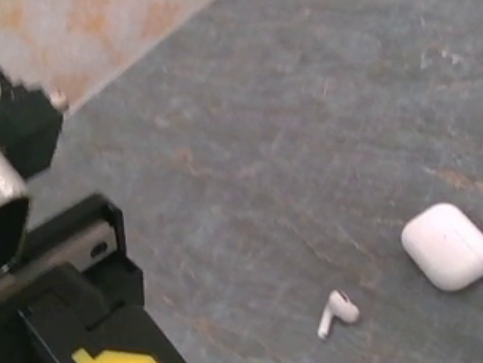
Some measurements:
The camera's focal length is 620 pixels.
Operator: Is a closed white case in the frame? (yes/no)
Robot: Yes
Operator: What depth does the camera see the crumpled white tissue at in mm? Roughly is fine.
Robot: This image doesn't seem to have a crumpled white tissue in it.
